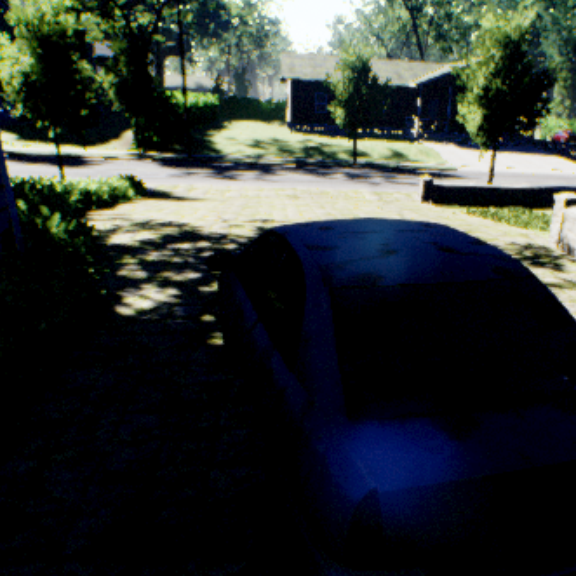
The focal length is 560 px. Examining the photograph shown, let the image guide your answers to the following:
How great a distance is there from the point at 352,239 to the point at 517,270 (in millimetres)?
1036

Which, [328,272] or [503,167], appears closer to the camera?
[328,272]

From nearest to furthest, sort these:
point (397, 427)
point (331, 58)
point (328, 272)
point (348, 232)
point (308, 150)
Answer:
1. point (397, 427)
2. point (328, 272)
3. point (348, 232)
4. point (308, 150)
5. point (331, 58)

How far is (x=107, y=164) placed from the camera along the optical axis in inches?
1197

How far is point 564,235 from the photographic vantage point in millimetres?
10150

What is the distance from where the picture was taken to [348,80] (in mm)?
31887

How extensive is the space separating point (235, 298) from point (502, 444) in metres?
2.74

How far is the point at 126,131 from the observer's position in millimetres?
44064

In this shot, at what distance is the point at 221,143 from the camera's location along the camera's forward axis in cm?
4042

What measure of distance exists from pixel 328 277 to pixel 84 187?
13353mm

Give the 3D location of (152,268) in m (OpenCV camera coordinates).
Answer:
(-1.94, -0.24, 8.83)

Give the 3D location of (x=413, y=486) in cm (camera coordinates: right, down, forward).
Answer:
(46, 73, 195)

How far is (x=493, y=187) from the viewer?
20.9 m

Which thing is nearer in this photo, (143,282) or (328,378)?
(328,378)

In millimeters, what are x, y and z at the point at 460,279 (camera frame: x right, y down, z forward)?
(947, -48, 2954)

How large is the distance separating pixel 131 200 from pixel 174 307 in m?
12.0

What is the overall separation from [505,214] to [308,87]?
114 ft

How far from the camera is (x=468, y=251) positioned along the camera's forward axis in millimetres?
3333

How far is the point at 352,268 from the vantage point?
10.0 ft

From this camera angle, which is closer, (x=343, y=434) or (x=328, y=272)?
(x=343, y=434)

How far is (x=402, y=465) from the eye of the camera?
2.04m

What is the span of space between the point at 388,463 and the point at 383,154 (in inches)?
1535

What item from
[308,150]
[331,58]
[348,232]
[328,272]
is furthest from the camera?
[331,58]
